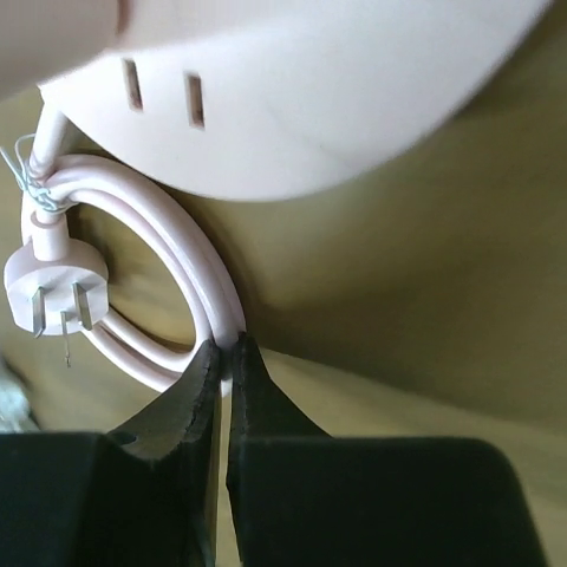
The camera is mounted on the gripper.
Input: The white plug adapter located at [58, 274] width? Give it in m.
Output: 0.036m
